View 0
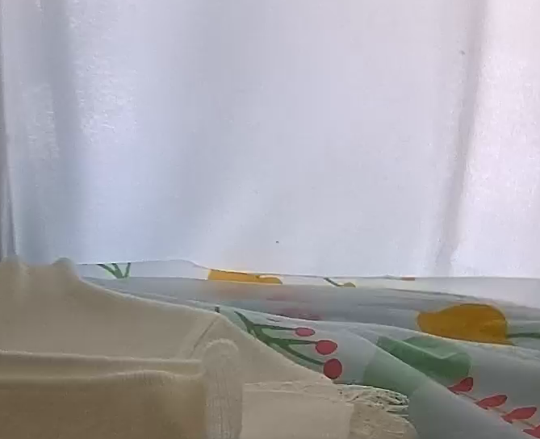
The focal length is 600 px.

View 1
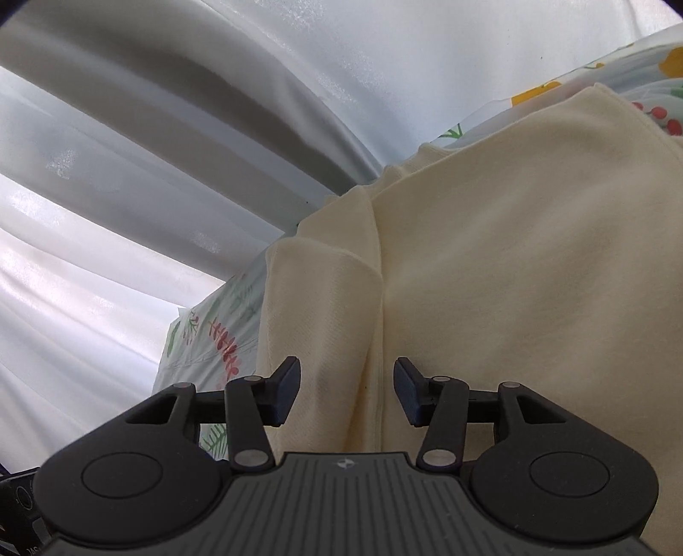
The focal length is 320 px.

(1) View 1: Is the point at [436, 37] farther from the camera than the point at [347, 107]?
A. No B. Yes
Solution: A. No
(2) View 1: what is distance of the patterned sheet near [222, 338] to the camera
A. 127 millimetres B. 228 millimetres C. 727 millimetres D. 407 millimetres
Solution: D. 407 millimetres
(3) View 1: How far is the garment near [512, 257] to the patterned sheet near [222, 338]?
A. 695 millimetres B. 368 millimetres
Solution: B. 368 millimetres
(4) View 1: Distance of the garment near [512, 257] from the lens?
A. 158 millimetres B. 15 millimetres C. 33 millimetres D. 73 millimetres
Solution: A. 158 millimetres
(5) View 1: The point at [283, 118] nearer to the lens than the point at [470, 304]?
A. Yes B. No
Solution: B. No
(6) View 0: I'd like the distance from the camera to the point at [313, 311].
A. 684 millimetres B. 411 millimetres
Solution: B. 411 millimetres
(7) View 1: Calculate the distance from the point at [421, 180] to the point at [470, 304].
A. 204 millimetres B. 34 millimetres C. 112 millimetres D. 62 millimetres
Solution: C. 112 millimetres
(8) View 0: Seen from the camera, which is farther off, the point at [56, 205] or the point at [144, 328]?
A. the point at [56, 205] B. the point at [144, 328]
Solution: A. the point at [56, 205]
